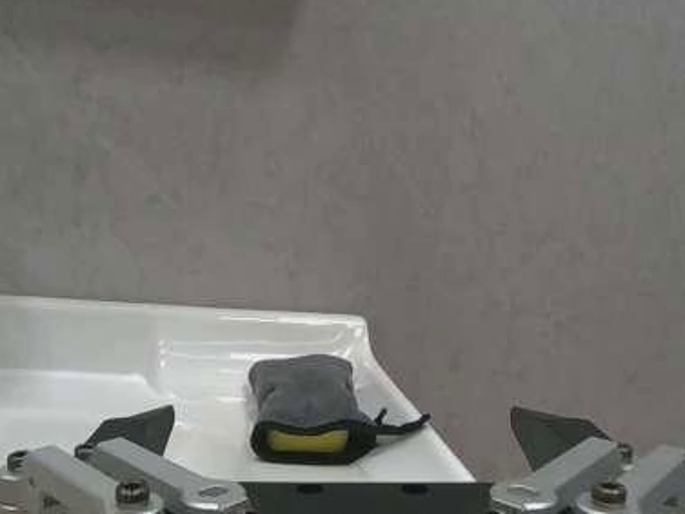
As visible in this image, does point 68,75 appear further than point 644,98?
No

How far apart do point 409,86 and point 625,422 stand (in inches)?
19.81

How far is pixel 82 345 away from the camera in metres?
0.690

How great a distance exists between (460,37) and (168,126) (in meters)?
0.321

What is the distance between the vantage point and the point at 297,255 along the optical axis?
0.759 metres

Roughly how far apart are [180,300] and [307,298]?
5.35 inches

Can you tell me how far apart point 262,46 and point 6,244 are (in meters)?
0.321

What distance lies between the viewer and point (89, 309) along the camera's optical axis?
69.4cm

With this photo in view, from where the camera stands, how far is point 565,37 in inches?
31.02

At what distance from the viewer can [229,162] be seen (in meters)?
0.723

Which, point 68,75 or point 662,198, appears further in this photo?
point 662,198

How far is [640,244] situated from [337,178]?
0.381 metres

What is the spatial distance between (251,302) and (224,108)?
205 mm

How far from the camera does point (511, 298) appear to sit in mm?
833

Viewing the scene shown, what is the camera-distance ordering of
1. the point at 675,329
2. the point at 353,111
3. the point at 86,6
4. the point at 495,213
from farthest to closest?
1. the point at 675,329
2. the point at 495,213
3. the point at 353,111
4. the point at 86,6

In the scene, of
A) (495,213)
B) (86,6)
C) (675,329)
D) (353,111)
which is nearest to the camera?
(86,6)

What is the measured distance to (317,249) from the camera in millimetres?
764

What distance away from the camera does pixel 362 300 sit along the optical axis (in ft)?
2.586

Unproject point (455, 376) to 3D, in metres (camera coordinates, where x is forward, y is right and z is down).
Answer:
(0.835, 0.130, 0.140)

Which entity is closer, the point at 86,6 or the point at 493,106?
the point at 86,6

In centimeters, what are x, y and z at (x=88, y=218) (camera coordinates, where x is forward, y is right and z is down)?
(69.8, -25.4, -3.8)

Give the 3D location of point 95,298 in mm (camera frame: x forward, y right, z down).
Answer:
(714, -252, 43)

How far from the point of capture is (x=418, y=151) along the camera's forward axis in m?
0.772
